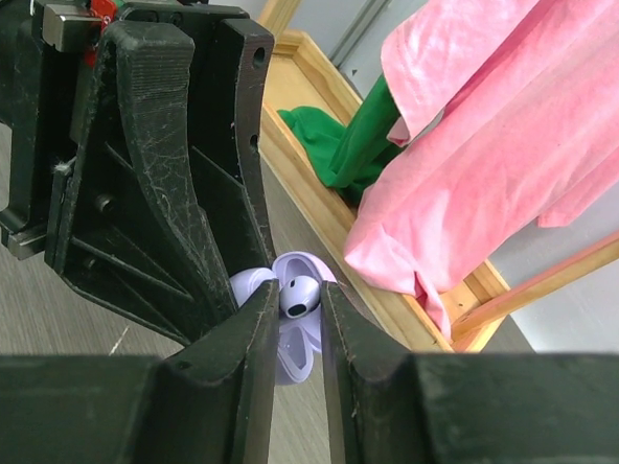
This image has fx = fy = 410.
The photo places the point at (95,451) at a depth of 3.3 cm.
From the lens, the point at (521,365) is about 3.3 cm away.
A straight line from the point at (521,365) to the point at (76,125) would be 13.3 cm long.
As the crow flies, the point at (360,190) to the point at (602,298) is 41.6 cm.
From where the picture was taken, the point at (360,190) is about 49.9 cm away.
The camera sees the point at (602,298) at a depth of 60.6 cm.
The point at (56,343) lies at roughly 28.6 cm from the camera.
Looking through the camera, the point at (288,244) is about 47.5 cm away.
